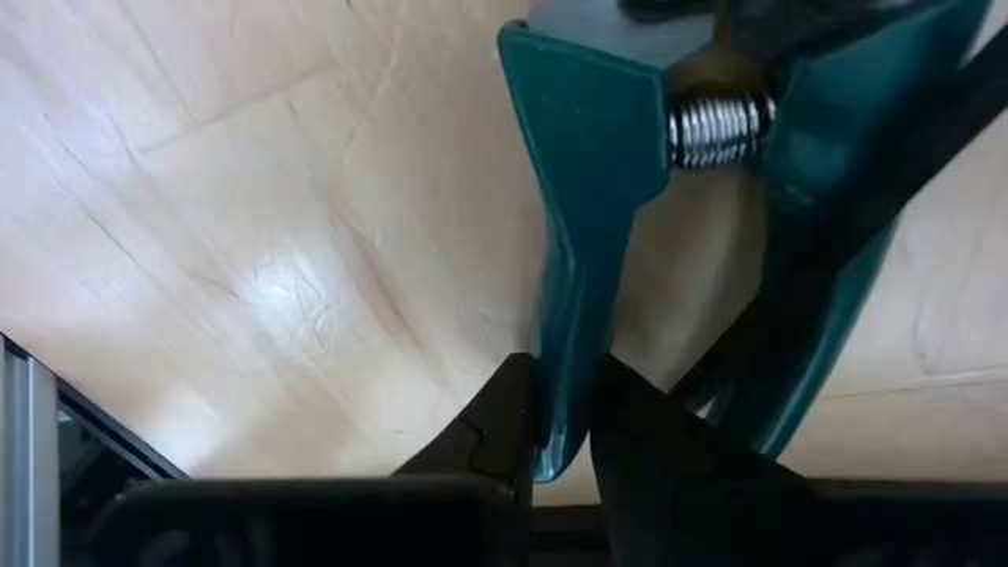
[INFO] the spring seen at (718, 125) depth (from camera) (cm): 6.5
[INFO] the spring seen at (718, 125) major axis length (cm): 1.3
